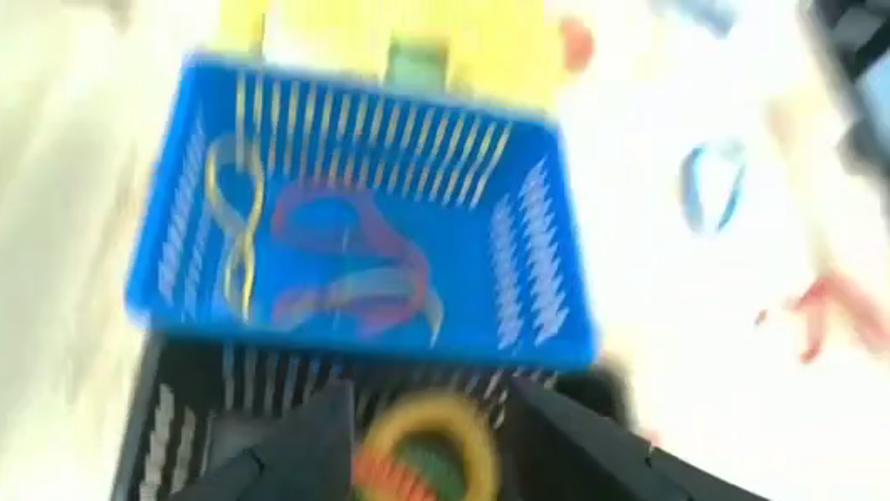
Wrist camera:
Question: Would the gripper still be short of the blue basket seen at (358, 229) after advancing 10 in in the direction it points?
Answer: nope

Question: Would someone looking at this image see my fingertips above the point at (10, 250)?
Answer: nope

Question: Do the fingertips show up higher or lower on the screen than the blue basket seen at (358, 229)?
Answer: lower

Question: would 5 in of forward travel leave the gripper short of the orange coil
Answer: nope

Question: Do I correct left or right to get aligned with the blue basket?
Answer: left

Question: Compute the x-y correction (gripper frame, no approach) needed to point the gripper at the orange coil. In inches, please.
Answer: 0.4 to the left and 2.3 down

